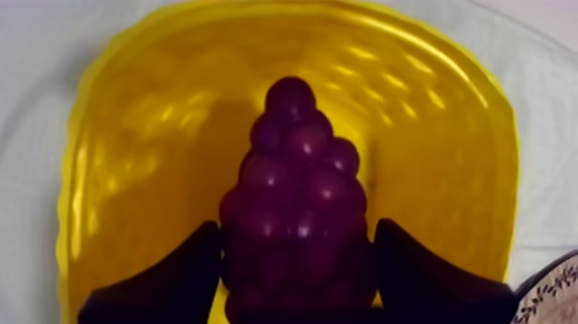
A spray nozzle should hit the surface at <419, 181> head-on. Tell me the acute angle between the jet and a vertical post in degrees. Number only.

74

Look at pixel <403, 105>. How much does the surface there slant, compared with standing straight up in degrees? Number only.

11

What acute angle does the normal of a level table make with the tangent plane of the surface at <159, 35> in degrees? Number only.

8

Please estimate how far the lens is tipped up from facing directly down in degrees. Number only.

5

